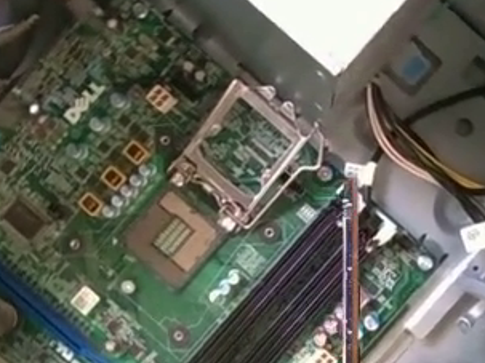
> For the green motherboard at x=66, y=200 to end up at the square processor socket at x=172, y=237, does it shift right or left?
right
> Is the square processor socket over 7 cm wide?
no
